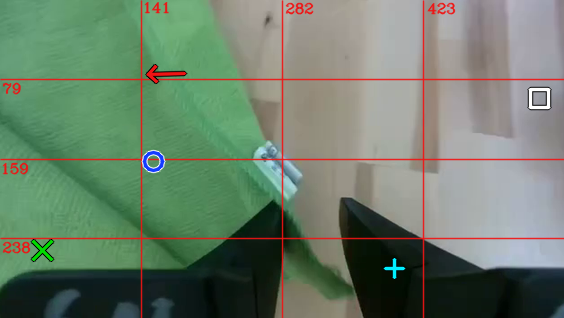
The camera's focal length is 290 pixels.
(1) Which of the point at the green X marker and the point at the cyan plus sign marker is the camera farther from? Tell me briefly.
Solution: The point at the green X marker.
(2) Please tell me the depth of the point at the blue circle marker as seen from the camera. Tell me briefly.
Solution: Roughly 0.136 metres.
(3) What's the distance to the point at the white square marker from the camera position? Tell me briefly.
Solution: Estimated at 0.165 metres.
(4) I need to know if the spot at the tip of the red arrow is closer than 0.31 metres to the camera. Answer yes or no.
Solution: yes
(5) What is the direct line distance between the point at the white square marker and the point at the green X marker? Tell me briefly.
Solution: They're about 0.264 metres apart.
